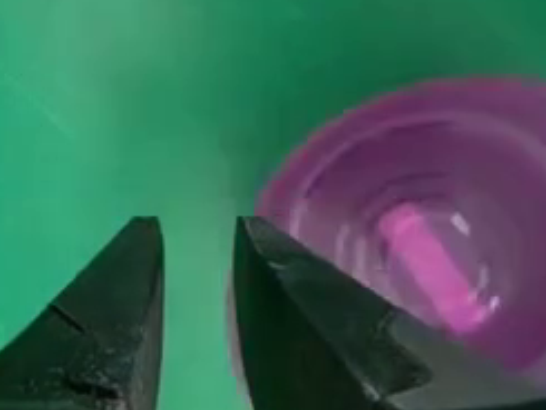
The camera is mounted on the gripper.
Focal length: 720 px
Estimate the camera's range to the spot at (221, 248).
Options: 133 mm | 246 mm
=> 246 mm
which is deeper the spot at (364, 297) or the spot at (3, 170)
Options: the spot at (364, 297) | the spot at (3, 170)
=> the spot at (3, 170)
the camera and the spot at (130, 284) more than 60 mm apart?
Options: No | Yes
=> Yes
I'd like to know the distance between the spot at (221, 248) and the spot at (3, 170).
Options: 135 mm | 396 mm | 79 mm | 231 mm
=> 79 mm
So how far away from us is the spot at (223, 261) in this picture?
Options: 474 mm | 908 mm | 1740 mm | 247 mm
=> 247 mm
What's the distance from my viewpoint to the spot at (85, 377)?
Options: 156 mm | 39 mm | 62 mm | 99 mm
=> 62 mm
